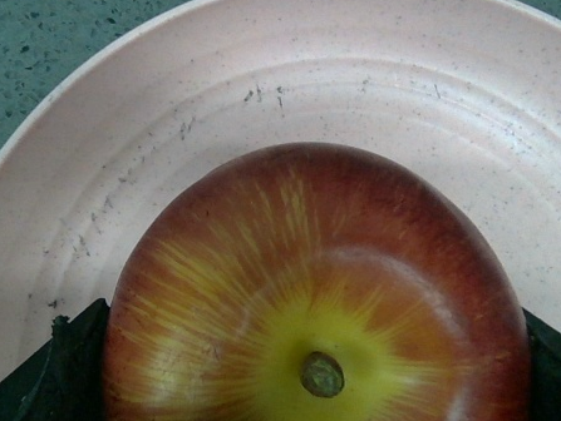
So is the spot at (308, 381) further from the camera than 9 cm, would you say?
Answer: no
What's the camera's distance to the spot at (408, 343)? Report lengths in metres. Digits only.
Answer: 0.074
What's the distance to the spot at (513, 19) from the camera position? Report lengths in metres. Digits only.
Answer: 0.150
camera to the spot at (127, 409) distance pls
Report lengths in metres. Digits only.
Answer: 0.073
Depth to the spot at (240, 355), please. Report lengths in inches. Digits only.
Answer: 2.8
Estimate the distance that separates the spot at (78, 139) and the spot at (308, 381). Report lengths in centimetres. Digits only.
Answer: 9.6
